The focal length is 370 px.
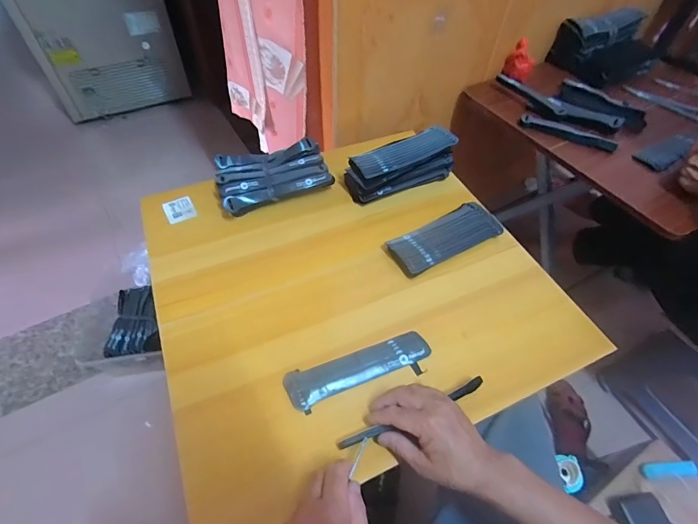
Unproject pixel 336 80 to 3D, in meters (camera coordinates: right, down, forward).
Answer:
(-0.025, -0.363, 0.739)

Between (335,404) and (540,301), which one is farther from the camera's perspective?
(540,301)

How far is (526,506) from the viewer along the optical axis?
36.1cm

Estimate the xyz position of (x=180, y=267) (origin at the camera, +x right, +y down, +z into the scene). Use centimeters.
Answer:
(-27.1, 0.9, 59.3)

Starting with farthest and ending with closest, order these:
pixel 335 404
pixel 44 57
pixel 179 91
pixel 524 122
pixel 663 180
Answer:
1. pixel 179 91
2. pixel 44 57
3. pixel 524 122
4. pixel 663 180
5. pixel 335 404

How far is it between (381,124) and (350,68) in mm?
170

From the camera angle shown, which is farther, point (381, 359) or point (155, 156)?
point (155, 156)

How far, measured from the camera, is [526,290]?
0.647 m

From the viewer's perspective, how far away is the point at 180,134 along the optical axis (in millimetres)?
1856

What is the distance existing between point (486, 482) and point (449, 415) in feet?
0.228

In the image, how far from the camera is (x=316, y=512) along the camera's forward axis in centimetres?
34.2

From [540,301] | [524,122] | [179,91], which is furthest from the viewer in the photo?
[179,91]

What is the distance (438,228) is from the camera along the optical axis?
64.5 cm

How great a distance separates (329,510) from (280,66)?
77.9 centimetres

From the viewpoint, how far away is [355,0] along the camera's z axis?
63.9cm

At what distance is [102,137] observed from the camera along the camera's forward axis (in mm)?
1706

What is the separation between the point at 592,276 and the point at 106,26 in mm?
1912

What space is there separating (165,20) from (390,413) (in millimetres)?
1767

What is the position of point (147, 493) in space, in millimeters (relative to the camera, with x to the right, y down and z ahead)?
(-481, 552, 879)

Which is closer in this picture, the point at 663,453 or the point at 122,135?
the point at 663,453

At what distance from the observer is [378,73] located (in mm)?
783

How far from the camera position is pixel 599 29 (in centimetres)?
93.9

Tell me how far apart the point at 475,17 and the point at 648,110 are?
503 mm
